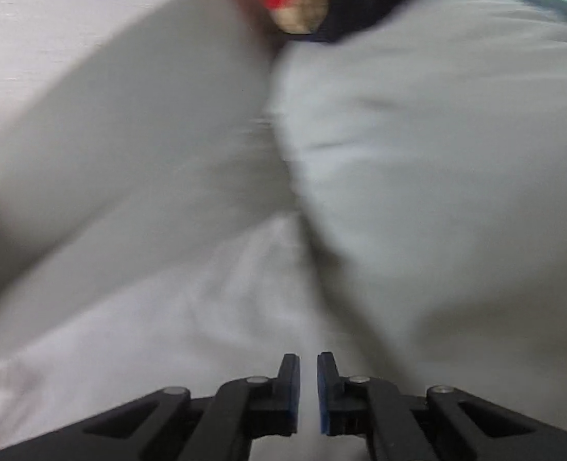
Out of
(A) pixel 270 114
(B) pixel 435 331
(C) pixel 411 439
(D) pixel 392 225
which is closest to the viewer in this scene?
(C) pixel 411 439

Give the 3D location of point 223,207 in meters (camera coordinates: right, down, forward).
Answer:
(-0.052, -0.020, 0.331)

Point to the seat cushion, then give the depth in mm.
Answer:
(482, 184), 156 mm

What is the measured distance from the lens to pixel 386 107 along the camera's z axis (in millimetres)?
237

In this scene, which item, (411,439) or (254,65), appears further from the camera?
(254,65)

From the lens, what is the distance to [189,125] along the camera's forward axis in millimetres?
523

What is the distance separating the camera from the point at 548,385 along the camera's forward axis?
0.099 m

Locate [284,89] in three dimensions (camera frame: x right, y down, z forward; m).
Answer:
(-0.001, -0.161, 0.414)

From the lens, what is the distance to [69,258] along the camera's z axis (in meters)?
0.459

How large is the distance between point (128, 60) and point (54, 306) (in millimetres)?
359

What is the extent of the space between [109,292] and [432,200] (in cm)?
28.9

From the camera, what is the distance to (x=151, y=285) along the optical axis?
0.953 ft

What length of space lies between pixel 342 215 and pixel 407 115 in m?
0.074

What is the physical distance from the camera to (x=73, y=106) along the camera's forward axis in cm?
52.0

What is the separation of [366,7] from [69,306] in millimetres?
431

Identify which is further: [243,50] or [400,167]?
[243,50]

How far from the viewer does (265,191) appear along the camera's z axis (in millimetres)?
323

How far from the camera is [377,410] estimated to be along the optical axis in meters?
0.076
